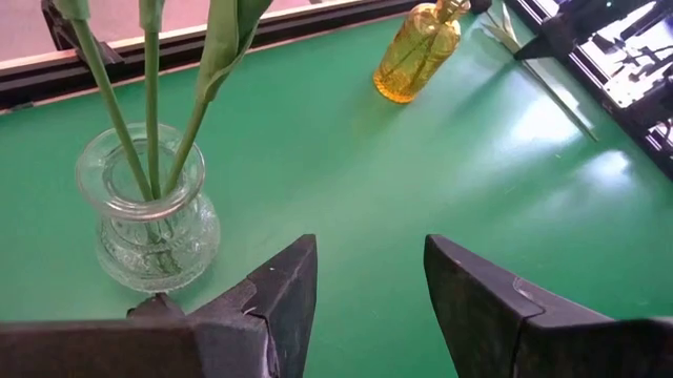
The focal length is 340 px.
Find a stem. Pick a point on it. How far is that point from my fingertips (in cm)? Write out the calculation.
Where the fingertips would meet: at (371, 252), depth: about 11.0 cm
Stem: at (80, 25), depth: about 10.7 cm
Ahead = object depth - fingertip depth = 10.7 - 11.0 = -0.3 cm
Right of the fingertips: about -9.3 cm
Down from the fingertips: about -7.2 cm
Distance = sqrt(ahead^2 + right^2 + down^2) = sqrt((-0.3)^2 + (-9.3)^2 + (-7.2)^2) = 11.8 cm
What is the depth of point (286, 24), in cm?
39.6
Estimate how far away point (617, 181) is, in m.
0.540
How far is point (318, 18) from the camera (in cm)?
42.0
